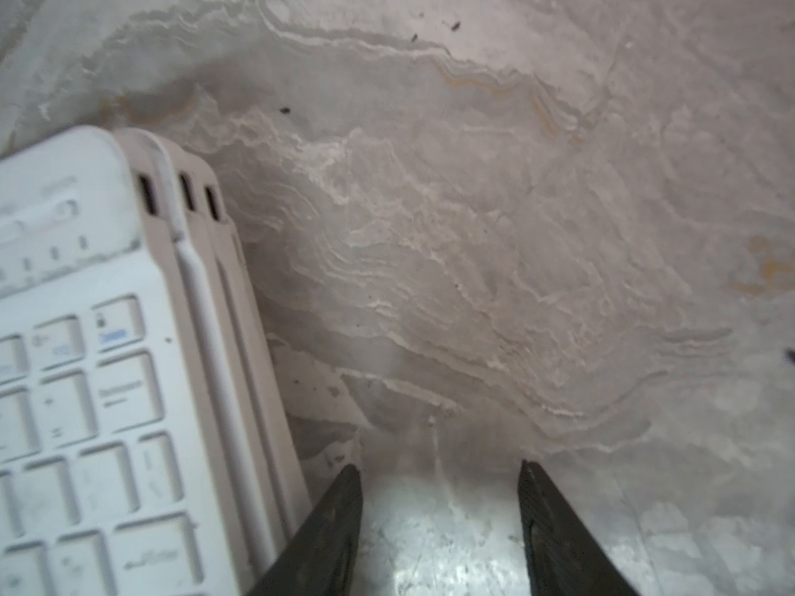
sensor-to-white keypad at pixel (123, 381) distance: 0.08 m.
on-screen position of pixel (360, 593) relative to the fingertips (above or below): Below.
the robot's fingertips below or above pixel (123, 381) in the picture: Below.
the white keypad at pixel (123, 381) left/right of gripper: Left.
